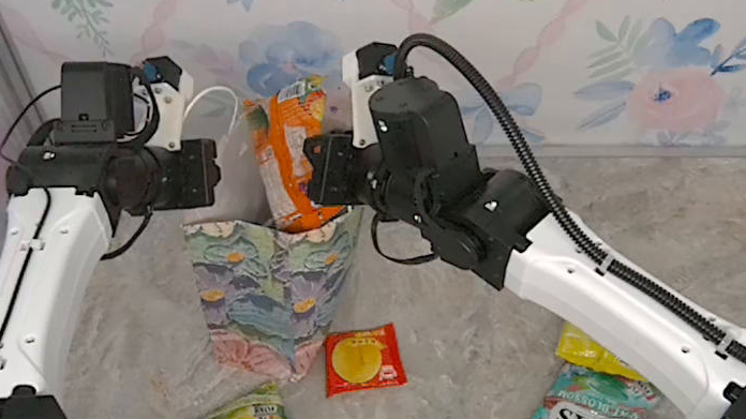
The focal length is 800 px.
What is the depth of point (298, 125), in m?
0.809
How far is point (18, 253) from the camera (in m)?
0.544
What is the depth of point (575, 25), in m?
1.099
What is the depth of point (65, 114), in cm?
65.7
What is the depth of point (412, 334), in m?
1.026
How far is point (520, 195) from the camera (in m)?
0.609
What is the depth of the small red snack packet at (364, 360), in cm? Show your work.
Edge pixels: (324, 367), (403, 354)
Actual size ≈ 9.9 cm
Size in pixels = √((403 − 324)² + (367 − 354)²) = 80 px
Distance from the camera = focal length × actual size / size in pixels = 800 × 9.9 / 80 = 99.0 cm
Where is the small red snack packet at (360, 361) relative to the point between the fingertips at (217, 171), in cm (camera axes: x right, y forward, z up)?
15.3, 11.6, -22.5
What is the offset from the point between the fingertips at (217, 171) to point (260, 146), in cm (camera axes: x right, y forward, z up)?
5.1, -2.0, 2.6
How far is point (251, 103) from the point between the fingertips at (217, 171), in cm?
8.3
